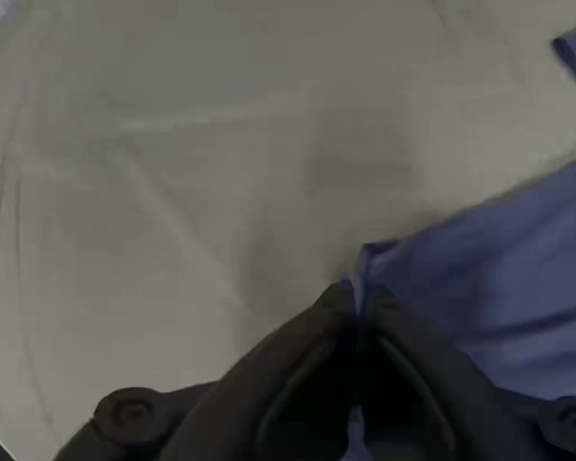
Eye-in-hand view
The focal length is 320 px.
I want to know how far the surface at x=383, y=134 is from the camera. 0.136 m
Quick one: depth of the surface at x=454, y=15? 0.143 m
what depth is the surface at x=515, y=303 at 0.110 m
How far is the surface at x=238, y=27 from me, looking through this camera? 0.181 m
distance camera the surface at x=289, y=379 0.072 m
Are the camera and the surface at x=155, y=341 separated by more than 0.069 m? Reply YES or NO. YES
